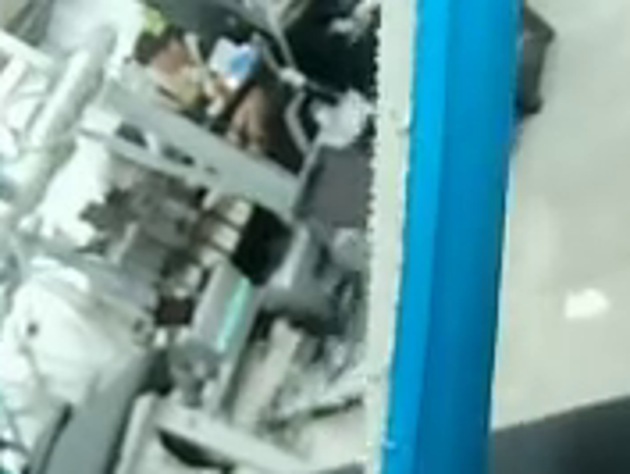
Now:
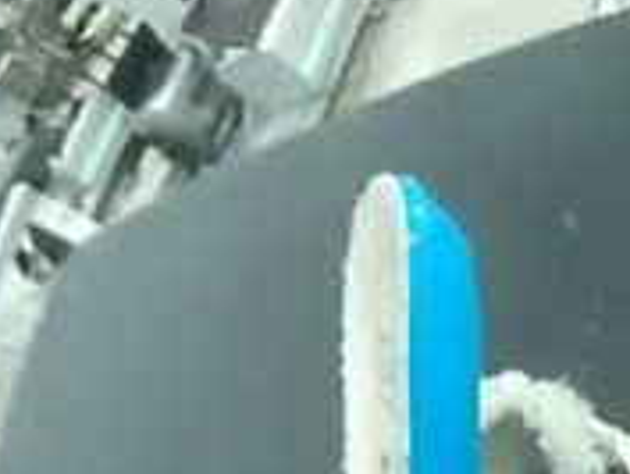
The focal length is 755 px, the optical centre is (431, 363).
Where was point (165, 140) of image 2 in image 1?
[292, 313]
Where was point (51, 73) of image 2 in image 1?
[180, 233]
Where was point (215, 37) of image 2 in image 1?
[327, 217]
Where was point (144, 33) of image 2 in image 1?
[259, 212]
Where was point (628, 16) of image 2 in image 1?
[597, 427]
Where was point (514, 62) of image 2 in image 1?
[509, 457]
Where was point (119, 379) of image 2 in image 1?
out of view
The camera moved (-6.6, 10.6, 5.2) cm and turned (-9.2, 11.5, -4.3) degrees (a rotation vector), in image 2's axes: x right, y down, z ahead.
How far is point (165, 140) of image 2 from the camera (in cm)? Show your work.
Match in image 1: (292, 313)
Lens distortion: too large to triangulate
Estimated depth ≈ 218.2 cm
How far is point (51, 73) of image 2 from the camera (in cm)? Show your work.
Match in image 1: (180, 233)
Lens distortion: too large to triangulate
Estimated depth ≈ 331.0 cm
